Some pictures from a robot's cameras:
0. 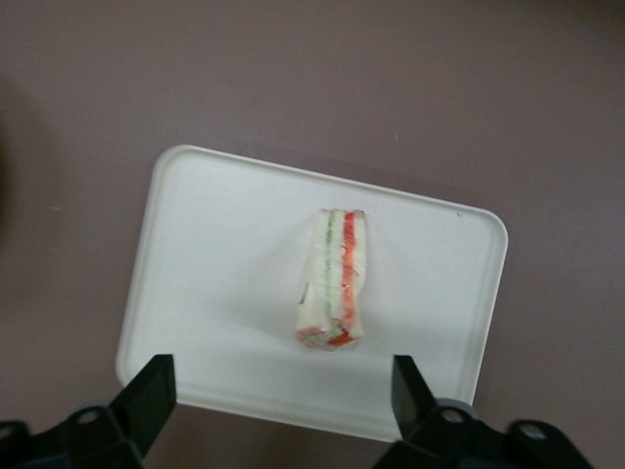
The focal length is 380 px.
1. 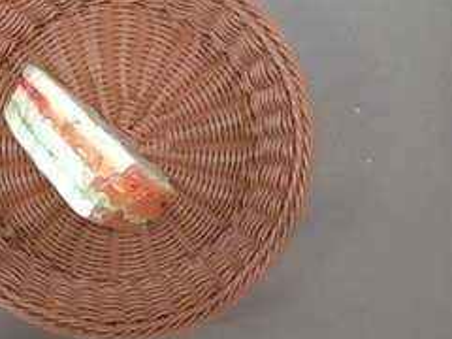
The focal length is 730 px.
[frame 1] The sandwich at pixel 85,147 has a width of 5.3 centimeters.
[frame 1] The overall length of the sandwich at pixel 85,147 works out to 13.9 centimeters.
